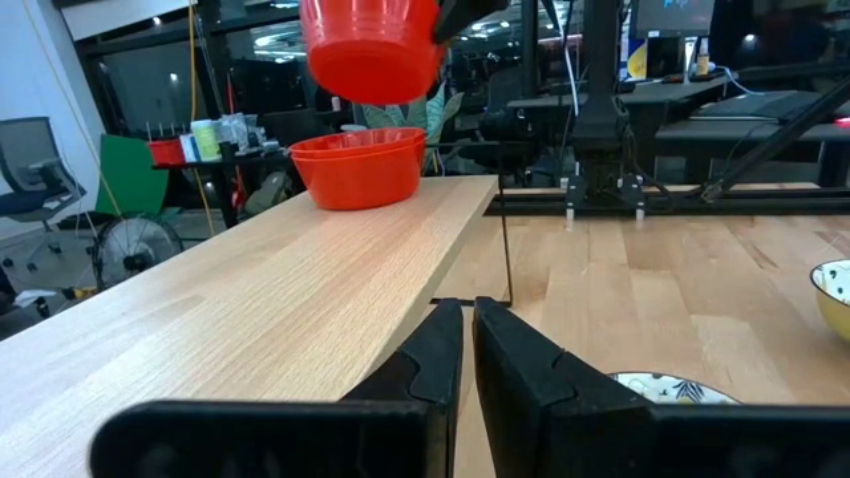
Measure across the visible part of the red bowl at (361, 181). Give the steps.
True size ≈ 9.9 cm
Opposite edges: (306, 184), (419, 170)
Size in the image = √((419 − 306)² + (184 − 170)²) = 114 px
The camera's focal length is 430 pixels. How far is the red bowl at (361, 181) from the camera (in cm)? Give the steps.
Depth = focal length × true size ÷ size in the image = 430 × 9.9 ÷ 114 = 37.3 cm
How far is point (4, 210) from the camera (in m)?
3.330
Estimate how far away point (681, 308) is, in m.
0.443
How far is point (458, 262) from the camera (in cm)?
59.4
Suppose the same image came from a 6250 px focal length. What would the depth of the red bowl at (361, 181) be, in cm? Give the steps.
Depth = focal length × true size ÷ size in the image = 6250 × 9.9 ÷ 114 = 542.8 cm
